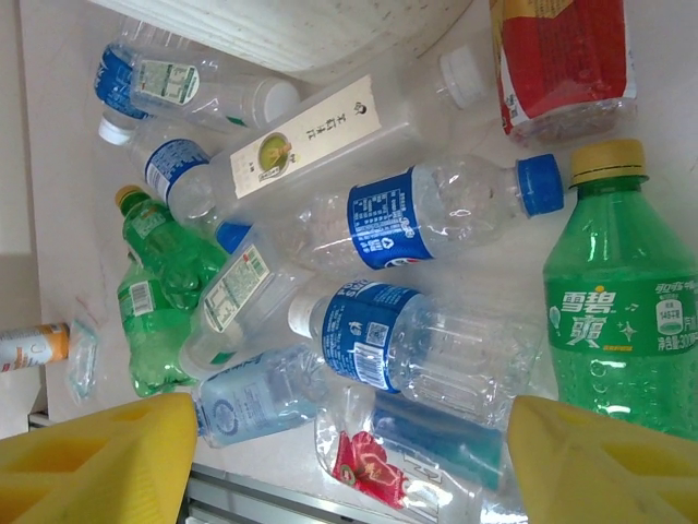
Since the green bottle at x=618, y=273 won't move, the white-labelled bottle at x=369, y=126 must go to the right in the image to meet it.
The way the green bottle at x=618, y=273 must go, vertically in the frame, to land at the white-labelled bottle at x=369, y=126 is up.
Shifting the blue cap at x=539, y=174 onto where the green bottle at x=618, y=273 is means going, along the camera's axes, 0.02m to the right, 0.05m down and 0.04m back.
